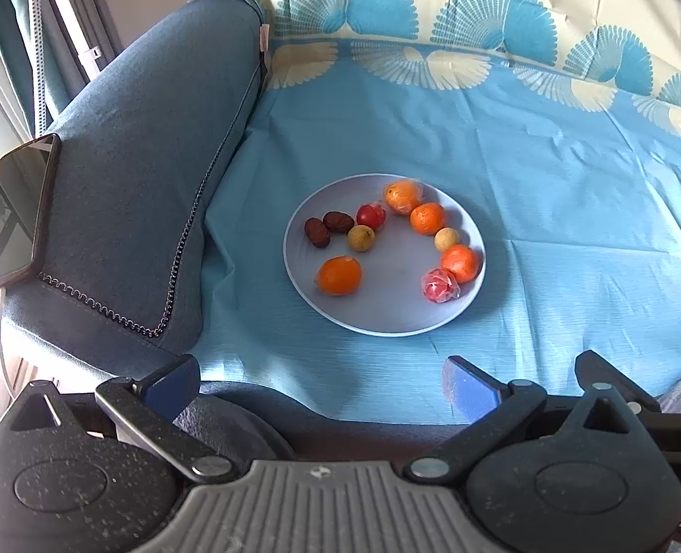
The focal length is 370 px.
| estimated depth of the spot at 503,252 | 37.1 cm. |
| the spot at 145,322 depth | 25.5 cm. |
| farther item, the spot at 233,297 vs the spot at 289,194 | The spot at 289,194. |
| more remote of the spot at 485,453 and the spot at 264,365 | The spot at 264,365. |
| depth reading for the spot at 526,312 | 33.0 cm. |
